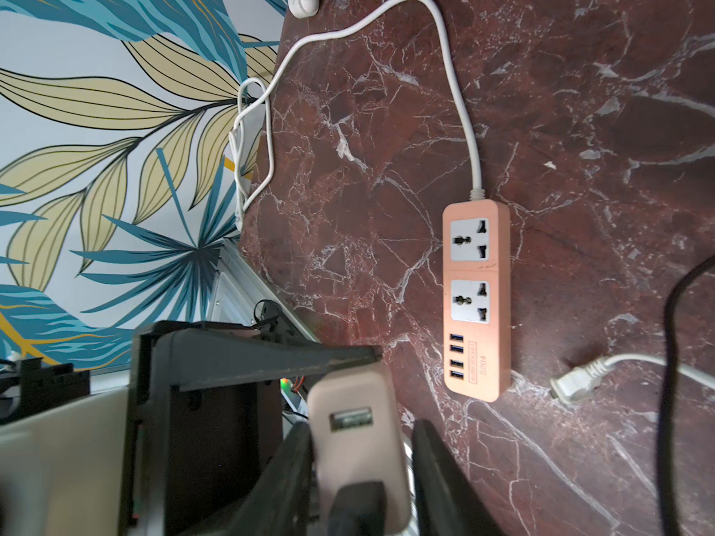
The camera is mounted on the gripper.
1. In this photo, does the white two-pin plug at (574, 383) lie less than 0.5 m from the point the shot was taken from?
Yes
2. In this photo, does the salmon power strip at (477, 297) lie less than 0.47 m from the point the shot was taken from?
Yes
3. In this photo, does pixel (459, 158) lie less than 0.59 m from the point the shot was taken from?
Yes
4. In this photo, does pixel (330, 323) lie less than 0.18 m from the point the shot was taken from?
No
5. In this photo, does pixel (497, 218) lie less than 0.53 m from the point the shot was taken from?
Yes
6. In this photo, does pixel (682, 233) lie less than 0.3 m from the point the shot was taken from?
Yes
